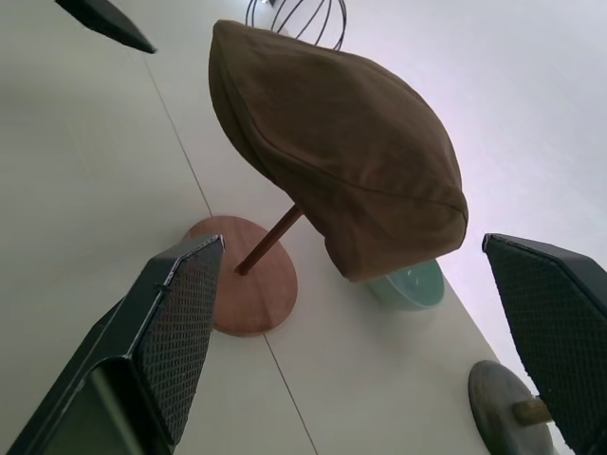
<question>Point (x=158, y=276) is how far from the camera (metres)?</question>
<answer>Around 0.071m</answer>
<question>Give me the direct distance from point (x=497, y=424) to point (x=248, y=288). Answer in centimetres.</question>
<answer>Around 38.3cm</answer>
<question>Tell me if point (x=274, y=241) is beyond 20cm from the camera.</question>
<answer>Yes</answer>
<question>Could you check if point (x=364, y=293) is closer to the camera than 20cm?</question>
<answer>No</answer>
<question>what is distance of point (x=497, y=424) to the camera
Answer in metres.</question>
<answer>Around 0.490m</answer>
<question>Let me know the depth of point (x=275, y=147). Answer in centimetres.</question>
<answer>Around 21.4cm</answer>
